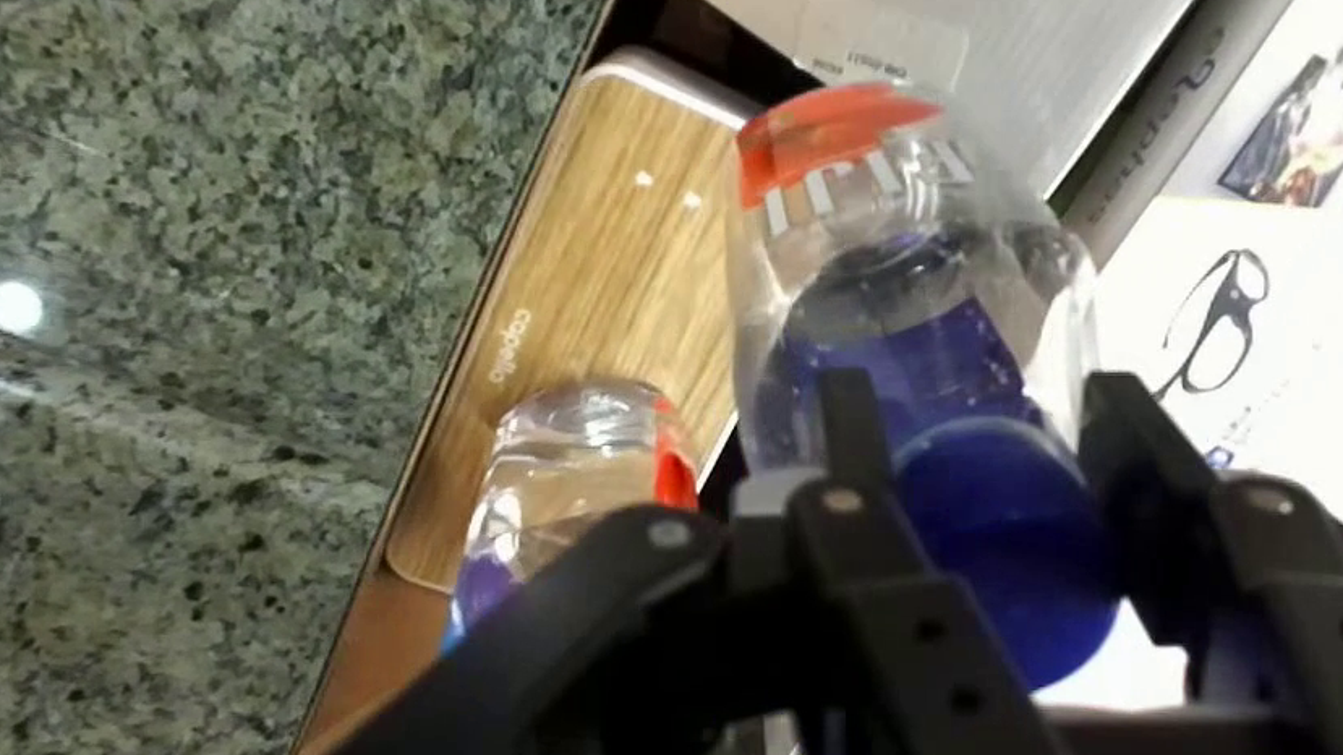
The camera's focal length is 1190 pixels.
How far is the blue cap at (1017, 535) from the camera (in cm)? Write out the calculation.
Real size ≈ 3.4 cm
Opposite edges: (948, 422), (1091, 656)
Size in pixels = √((1091 − 948)² + (656 − 422)²) = 274 px
Distance = focal length × real size ÷ size in pixels = 1190 × 3.4 ÷ 274 = 14.8 cm
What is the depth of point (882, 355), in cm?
17.9
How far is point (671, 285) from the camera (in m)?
0.394
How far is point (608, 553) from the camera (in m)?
0.116
